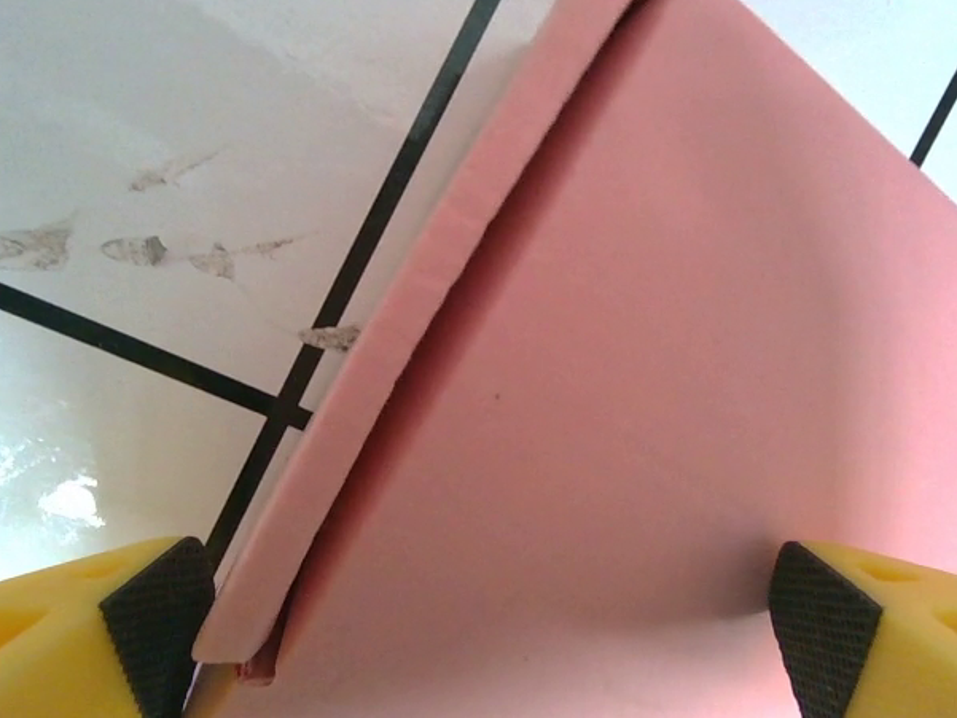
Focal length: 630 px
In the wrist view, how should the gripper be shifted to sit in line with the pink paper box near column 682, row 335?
25 millimeters right and 36 millimeters up, roughly.

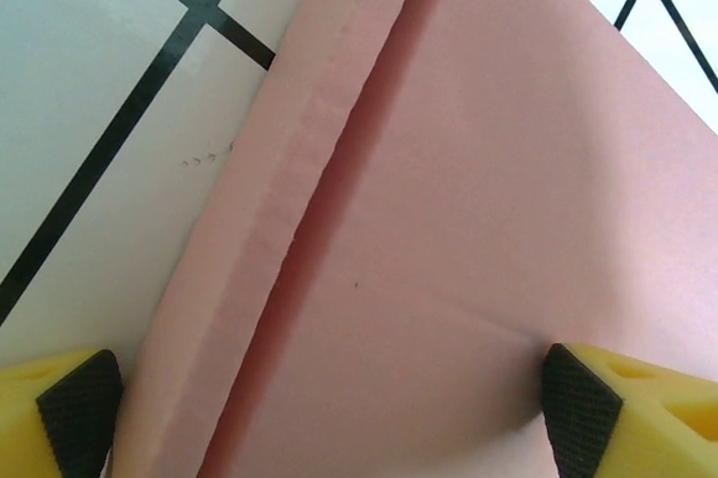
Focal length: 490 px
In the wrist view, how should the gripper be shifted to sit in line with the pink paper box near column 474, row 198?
26 millimeters right and 33 millimeters up, roughly.

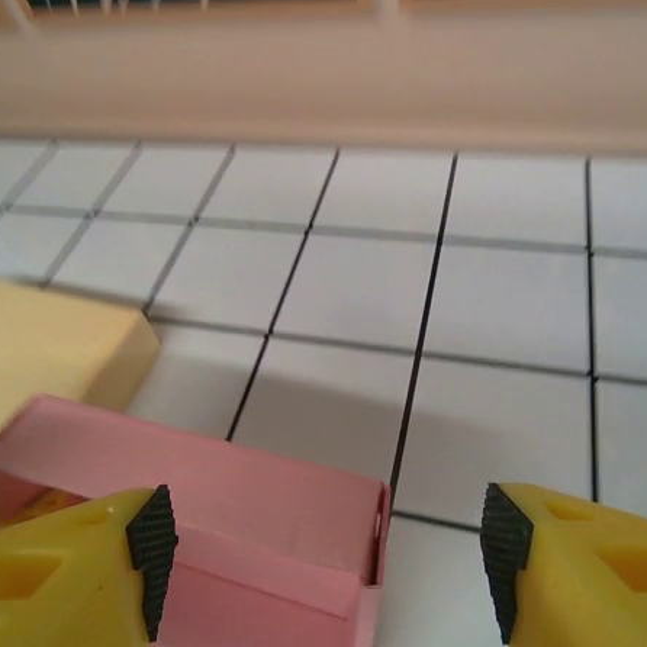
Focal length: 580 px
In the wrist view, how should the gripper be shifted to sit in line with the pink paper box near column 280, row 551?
14 millimeters left and 93 millimeters down, roughly.

